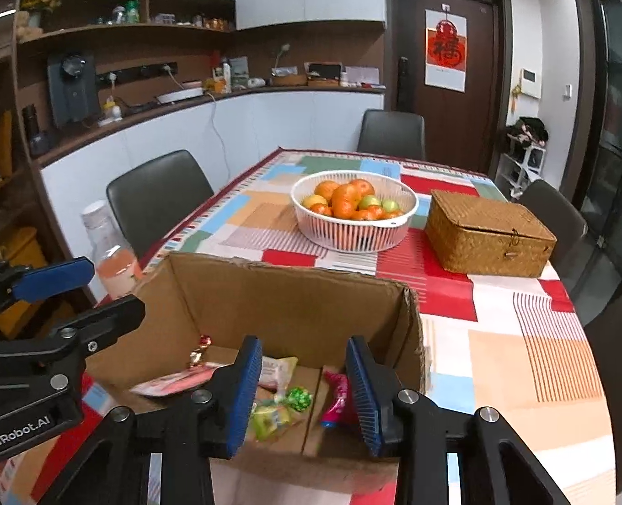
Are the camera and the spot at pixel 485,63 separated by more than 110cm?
yes
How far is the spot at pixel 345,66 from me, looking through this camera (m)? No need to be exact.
1.75m
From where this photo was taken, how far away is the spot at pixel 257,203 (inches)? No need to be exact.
27in
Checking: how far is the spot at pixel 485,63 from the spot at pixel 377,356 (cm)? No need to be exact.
246cm
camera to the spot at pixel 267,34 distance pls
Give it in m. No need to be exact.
1.72m
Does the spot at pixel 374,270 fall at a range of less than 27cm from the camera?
no
